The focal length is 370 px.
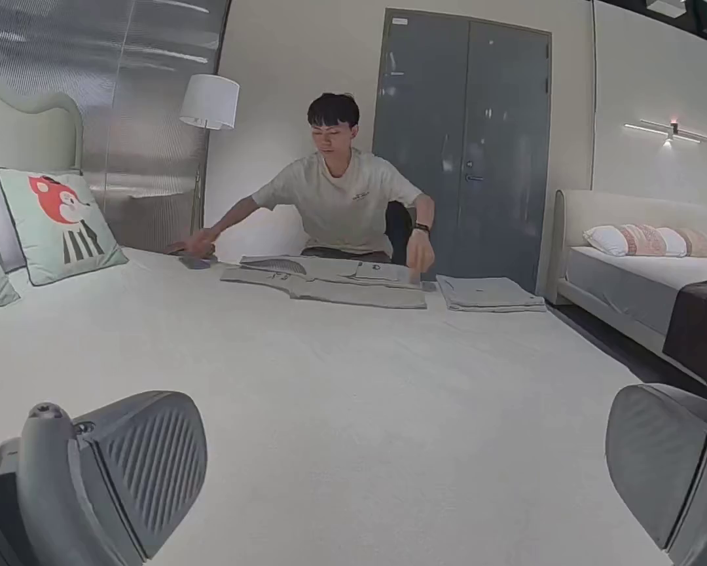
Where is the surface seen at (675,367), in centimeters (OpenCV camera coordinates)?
(143.7, 47.4, 126.1)

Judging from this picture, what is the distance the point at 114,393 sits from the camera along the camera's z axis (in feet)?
1.613

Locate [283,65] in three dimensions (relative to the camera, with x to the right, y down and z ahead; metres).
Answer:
(-0.617, -1.677, 2.588)

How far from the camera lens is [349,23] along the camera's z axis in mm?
2464

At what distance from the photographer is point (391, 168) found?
1.517 metres

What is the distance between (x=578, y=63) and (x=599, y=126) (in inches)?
23.20

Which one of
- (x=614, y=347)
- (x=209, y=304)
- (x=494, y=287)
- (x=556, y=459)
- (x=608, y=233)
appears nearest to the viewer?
(x=556, y=459)

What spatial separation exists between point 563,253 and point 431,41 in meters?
1.994

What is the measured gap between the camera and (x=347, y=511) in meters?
0.349

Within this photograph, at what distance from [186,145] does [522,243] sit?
2731 mm

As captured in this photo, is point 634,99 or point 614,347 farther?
point 634,99

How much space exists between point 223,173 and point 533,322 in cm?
260.7

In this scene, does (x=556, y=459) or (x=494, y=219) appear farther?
(x=494, y=219)

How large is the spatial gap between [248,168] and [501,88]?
211.9cm

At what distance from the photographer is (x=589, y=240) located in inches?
94.64

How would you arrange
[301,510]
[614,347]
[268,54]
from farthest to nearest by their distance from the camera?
[268,54]
[614,347]
[301,510]

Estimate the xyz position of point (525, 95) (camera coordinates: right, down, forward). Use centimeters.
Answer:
(136.2, -147.6, 248.7)

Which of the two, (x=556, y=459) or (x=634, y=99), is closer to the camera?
(x=556, y=459)

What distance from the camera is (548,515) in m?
0.318

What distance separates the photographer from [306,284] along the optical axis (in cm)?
115.3

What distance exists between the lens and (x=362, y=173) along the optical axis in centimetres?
145.9

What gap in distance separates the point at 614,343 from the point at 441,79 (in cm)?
227.2

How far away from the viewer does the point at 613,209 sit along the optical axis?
2420 millimetres
